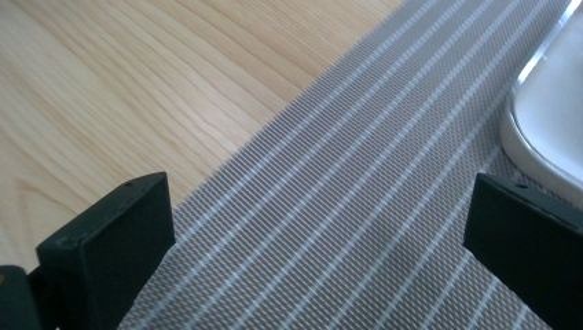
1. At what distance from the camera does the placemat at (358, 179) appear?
13.3 centimeters.
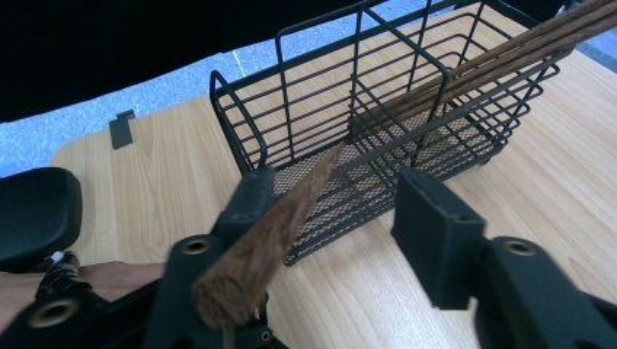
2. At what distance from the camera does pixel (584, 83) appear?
34.1 centimeters.
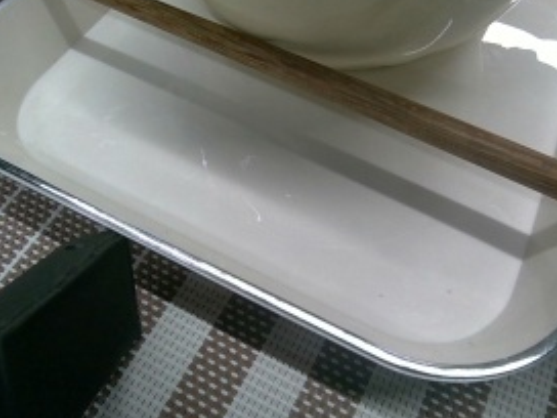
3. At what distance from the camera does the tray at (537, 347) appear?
7.1 centimeters.
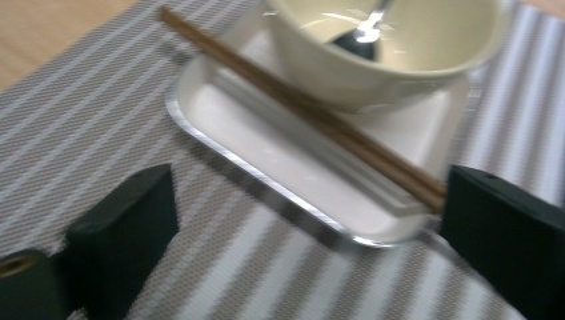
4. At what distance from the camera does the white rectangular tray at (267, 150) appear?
16.4 centimeters.
